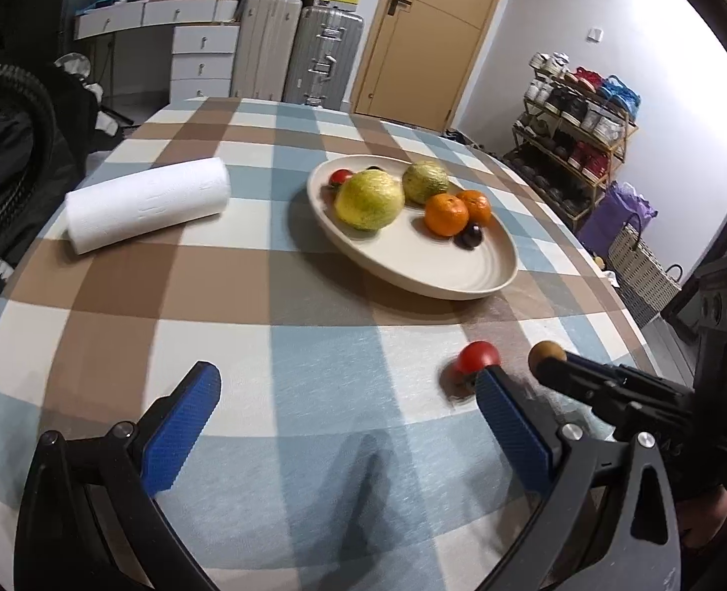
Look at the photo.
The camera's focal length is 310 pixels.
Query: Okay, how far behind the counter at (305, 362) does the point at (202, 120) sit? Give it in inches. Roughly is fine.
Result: 7
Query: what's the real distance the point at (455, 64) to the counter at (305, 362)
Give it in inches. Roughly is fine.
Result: 104
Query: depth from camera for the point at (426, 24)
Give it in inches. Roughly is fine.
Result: 61
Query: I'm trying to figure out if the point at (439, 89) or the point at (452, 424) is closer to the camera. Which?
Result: point at (452, 424)
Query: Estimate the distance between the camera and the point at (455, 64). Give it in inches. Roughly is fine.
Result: 74
